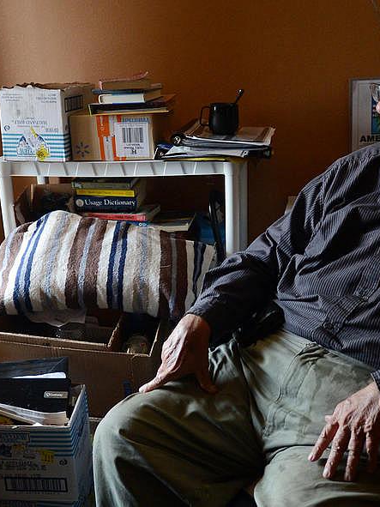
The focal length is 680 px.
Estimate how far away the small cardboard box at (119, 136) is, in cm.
202.0
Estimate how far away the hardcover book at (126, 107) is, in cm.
199.2
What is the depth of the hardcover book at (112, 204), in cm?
216.4
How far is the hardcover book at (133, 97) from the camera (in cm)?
198.7
